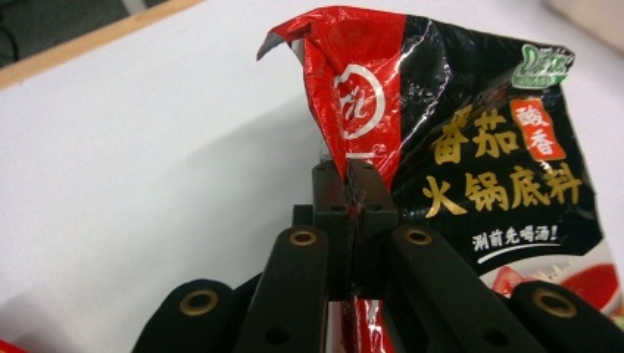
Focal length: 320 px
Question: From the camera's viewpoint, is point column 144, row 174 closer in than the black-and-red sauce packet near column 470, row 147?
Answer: no

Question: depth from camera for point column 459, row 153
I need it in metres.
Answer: It's roughly 0.116 m from the lens.

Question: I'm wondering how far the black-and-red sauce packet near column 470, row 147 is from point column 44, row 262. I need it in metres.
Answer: Looks like 0.225 m.

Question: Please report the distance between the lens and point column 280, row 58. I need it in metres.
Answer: About 0.243 m from the camera.

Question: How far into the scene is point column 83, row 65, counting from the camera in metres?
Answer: Roughly 0.244 m from the viewpoint.

